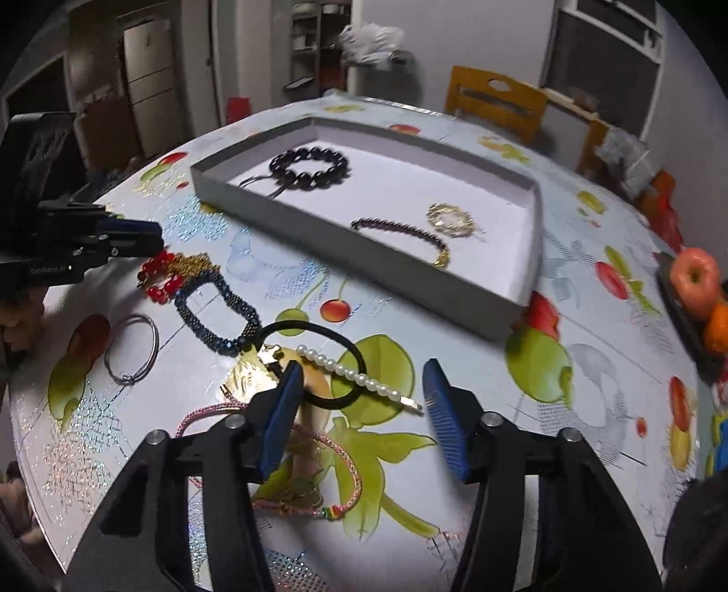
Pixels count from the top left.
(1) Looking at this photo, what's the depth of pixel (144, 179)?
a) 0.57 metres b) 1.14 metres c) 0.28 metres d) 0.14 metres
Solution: c) 0.28 metres
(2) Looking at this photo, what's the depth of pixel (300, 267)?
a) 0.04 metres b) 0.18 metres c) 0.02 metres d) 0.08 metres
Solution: b) 0.18 metres
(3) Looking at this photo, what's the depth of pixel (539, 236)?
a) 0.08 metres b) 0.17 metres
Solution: b) 0.17 metres
